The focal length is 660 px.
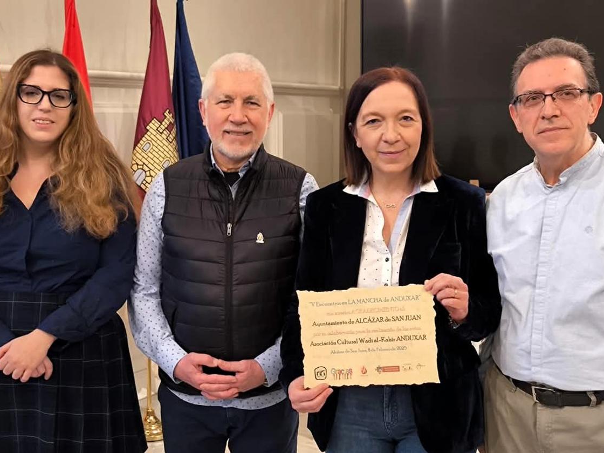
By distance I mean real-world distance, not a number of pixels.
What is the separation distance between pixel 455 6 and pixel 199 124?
64.1 inches

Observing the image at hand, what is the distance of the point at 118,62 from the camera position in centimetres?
332

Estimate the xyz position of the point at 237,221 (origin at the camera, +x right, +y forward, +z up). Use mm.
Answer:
(-167, 1699, 12)

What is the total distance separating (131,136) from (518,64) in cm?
234

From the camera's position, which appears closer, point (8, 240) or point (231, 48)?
point (8, 240)

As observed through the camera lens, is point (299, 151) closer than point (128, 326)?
No

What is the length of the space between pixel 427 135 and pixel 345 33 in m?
3.53

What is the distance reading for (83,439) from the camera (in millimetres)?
1785

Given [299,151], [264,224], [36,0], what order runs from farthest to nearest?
[299,151] > [36,0] > [264,224]

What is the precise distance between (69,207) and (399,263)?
34.3 inches

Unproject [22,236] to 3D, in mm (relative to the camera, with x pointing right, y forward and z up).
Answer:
(-717, 1696, -26)

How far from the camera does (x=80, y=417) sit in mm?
1767

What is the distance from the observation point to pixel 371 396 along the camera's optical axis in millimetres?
1462

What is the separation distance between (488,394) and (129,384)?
986mm

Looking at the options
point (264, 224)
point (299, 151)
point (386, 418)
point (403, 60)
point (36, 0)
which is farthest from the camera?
point (299, 151)

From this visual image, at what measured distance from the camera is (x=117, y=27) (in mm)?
3289

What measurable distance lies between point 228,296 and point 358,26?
356cm

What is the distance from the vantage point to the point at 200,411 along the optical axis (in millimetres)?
1726

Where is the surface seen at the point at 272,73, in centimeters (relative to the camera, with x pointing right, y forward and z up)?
(-20, 439, 102)

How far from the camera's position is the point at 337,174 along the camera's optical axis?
4.97 meters

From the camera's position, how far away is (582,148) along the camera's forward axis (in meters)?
1.41

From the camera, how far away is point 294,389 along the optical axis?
1.47 metres

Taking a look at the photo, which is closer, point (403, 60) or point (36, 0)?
point (36, 0)
